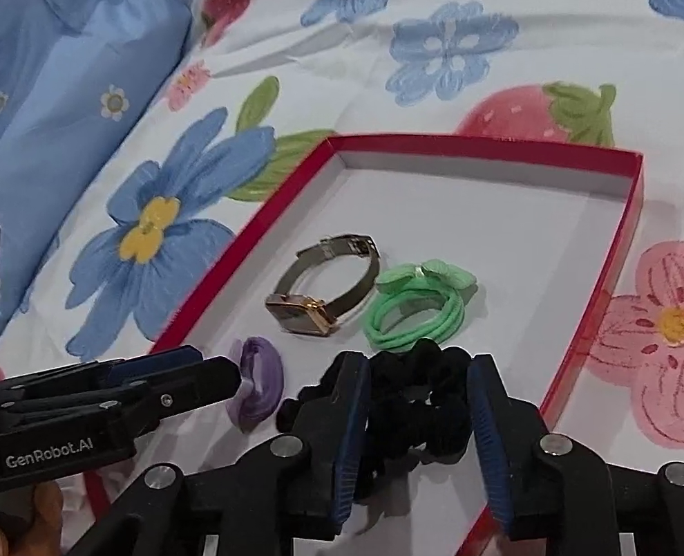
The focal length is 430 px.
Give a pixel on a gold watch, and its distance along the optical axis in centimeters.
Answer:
(326, 284), 23.5 centimeters

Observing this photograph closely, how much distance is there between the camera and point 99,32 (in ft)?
1.68

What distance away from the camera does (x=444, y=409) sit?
0.14 meters

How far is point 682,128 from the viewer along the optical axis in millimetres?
150

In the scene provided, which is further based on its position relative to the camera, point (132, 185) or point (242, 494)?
point (132, 185)

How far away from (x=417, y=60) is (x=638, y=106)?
186mm

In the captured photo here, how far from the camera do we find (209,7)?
20.19 inches

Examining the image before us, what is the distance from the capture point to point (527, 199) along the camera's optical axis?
0.19m

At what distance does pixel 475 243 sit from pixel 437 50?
18.7cm

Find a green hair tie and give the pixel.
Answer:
[419, 307]

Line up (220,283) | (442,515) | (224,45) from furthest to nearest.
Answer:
(224,45) > (220,283) > (442,515)

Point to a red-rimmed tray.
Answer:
[624, 225]

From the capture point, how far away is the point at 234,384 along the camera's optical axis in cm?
18.1

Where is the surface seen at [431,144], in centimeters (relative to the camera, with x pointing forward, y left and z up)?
(22.9, -4.9, 7.5)

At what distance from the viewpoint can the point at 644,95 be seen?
0.553 feet

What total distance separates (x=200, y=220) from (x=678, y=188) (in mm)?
324

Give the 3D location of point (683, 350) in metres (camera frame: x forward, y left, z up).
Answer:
(0.116, -0.121, -0.029)

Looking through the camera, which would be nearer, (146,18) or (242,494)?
(242,494)

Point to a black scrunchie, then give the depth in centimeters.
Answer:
[421, 402], 13.9 centimeters

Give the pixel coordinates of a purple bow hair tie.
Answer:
[257, 382]

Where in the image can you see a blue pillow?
[8,71]

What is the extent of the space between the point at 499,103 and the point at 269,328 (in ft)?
0.63

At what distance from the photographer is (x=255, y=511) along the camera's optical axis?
0.217 ft
